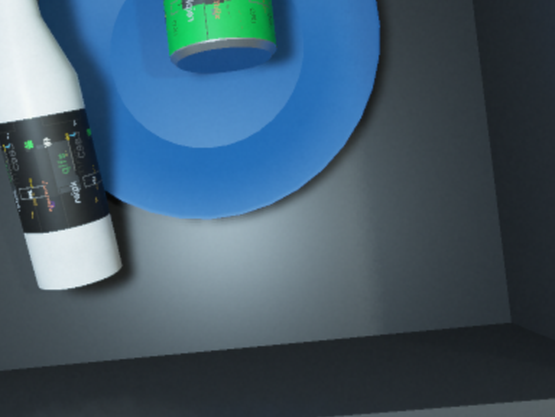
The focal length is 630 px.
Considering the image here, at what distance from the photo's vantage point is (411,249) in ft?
1.527

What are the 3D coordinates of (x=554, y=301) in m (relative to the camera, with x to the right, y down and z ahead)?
(0.157, 0.053, 0.363)

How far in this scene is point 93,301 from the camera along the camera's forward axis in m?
0.483

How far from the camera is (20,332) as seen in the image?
486mm

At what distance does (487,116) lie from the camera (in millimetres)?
464

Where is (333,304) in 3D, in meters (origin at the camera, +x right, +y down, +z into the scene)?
(0.041, 0.071, 0.467)

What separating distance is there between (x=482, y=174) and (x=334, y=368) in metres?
0.198

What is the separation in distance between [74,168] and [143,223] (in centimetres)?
8.2

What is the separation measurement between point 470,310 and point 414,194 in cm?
9.3

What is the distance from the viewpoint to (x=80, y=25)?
1.593 feet

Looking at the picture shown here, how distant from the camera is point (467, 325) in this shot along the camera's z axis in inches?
18.05

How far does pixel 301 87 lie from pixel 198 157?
0.301 feet

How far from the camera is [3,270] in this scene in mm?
490

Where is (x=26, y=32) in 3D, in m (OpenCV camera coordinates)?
(-0.159, -0.111, 0.404)

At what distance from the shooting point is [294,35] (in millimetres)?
479

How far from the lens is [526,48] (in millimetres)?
367
